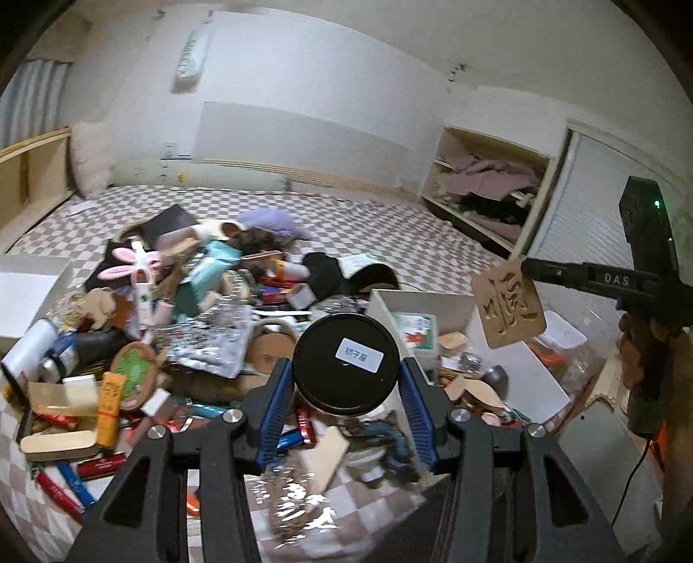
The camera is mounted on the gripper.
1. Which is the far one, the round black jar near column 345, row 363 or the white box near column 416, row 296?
The white box
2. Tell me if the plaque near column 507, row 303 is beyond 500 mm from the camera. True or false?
False
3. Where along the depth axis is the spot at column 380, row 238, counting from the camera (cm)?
Around 97.9 cm
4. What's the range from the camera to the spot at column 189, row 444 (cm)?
Around 6.4 cm
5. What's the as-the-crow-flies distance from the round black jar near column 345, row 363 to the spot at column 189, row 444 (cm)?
Around 7.3 cm
